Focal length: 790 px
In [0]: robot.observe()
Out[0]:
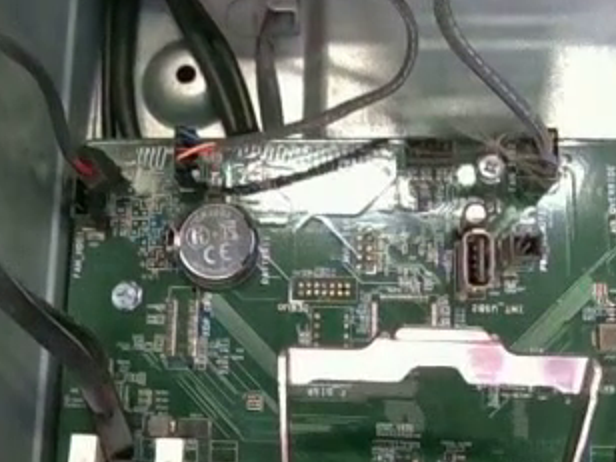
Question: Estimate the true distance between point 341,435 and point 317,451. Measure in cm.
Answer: 0.7 cm.

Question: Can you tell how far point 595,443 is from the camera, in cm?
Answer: 19.4 cm.

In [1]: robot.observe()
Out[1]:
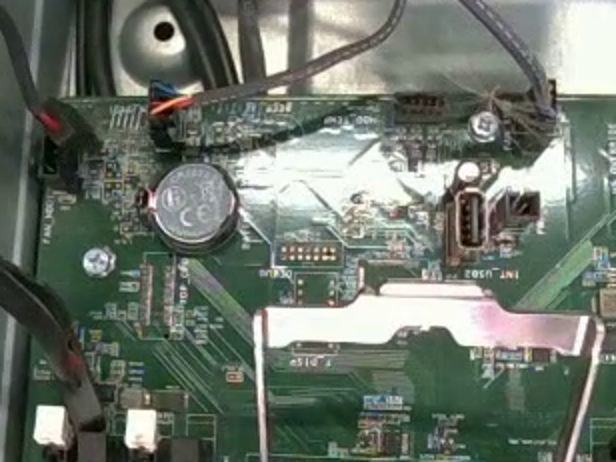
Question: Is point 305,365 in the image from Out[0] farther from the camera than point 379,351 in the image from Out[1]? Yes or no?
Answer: No.

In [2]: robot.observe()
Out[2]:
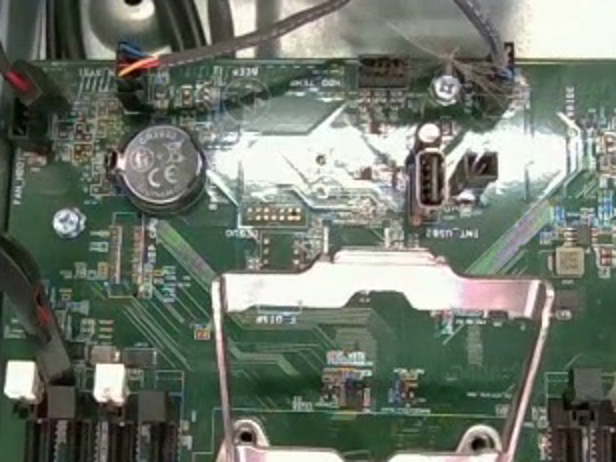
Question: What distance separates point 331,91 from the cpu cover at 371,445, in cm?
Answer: 8.9 cm.

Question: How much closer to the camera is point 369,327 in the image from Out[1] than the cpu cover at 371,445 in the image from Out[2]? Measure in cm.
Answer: 4.5 cm.

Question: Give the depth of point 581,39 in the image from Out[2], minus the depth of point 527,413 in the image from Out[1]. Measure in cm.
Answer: 3.9 cm.

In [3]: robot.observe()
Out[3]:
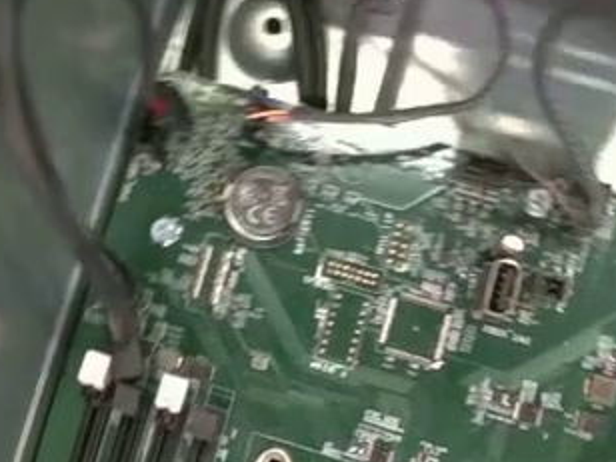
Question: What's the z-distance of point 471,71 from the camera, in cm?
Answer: 23.8 cm.

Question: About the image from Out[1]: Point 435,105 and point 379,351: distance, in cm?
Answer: 6.1 cm.

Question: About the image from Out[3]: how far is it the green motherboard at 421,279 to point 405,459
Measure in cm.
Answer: 4.8 cm.

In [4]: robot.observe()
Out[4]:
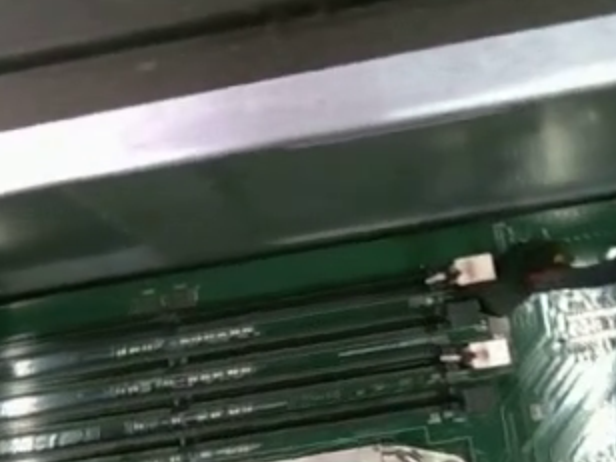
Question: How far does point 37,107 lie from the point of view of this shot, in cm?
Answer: 6.4 cm.

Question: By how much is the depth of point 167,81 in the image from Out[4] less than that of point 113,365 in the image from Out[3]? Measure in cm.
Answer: 13.0 cm.

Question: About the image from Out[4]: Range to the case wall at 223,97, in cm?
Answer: 6.5 cm.

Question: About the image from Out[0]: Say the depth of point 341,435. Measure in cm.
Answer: 19.6 cm.

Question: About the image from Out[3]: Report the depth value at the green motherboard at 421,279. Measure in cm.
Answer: 21.5 cm.

